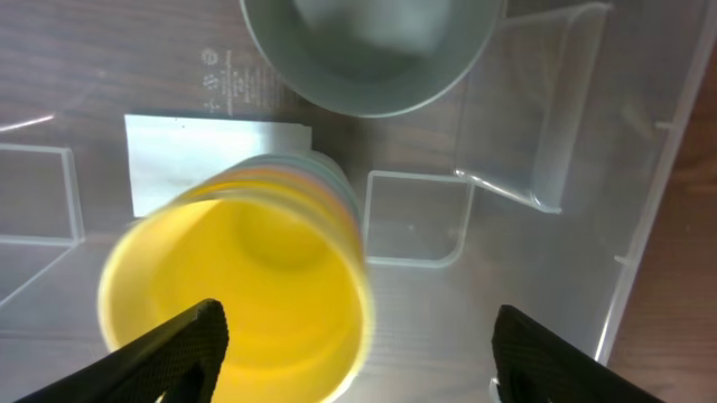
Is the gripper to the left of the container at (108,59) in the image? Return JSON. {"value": false}
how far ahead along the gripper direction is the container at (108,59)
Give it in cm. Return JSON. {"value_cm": 17.3}
